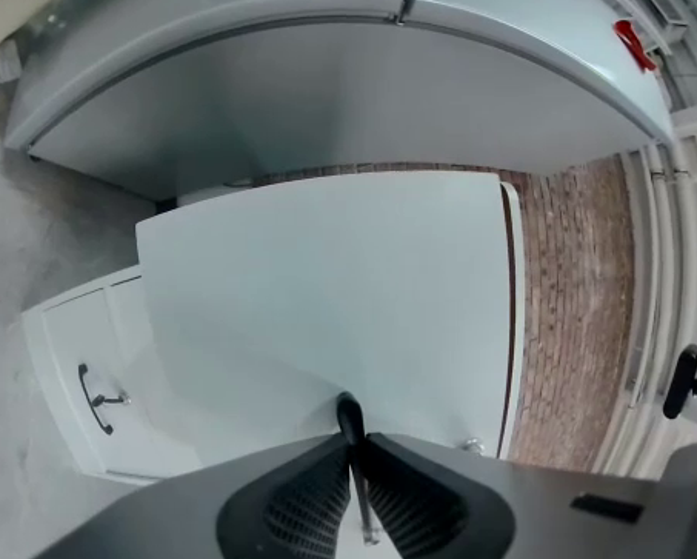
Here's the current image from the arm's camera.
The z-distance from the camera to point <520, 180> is 848 mm.
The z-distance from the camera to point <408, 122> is 499 mm.
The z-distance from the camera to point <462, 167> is 813 mm.
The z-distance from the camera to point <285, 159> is 622 mm.
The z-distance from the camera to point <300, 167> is 688 mm.
